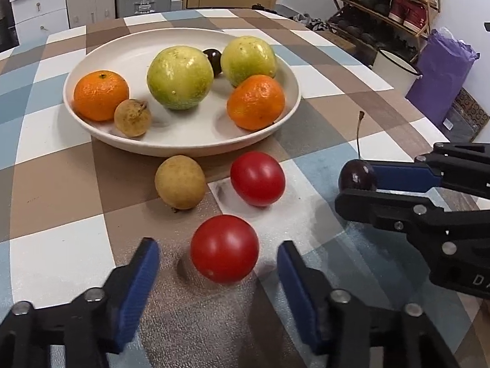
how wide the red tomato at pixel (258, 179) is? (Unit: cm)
around 3.3 cm
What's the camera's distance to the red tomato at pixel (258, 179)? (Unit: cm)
around 15.8 cm
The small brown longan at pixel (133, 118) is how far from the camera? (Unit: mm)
around 186 mm
